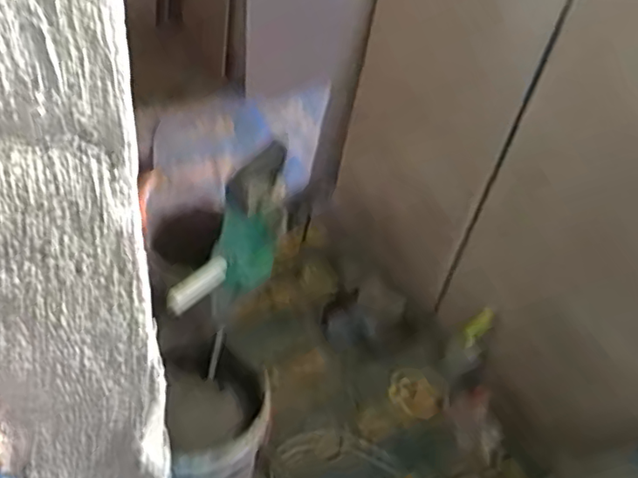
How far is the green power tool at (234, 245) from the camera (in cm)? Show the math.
Edge pixels: (276, 140), (181, 314)
Actual span across the line of sight ≈ 31.5 cm
Span in pixels = √((276 − 181)² + (314 − 140)²) = 198 px
Focal length ≈ 600 px
Depth = focal length × actual span / span in pixels = 600 × 31.5 / 198 = 95.5 cm
